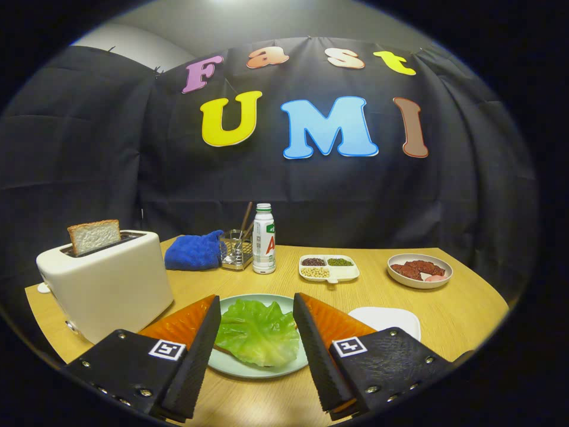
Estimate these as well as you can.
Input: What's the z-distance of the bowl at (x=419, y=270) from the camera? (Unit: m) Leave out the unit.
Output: 0.426
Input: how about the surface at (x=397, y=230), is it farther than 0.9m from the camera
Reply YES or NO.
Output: NO
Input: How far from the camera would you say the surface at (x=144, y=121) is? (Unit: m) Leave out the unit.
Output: 0.826
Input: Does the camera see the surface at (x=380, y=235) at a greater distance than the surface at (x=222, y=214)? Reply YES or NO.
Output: NO
